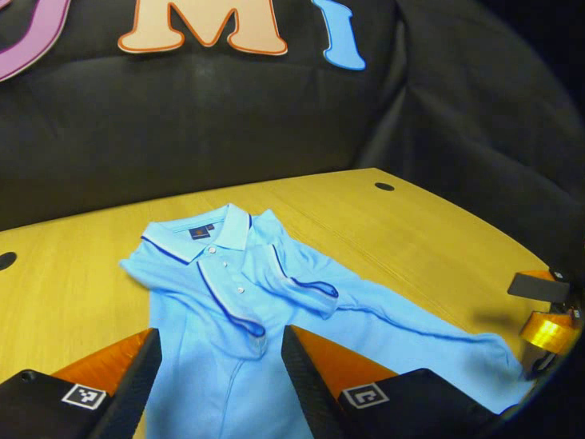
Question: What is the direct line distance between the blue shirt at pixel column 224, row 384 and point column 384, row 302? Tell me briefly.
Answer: Roughly 7.3 inches.

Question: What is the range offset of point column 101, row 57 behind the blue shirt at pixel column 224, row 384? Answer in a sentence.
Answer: Point column 101, row 57 sits 3.4 inches further back.

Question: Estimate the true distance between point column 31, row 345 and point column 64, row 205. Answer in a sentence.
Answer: I get 13.1 inches.

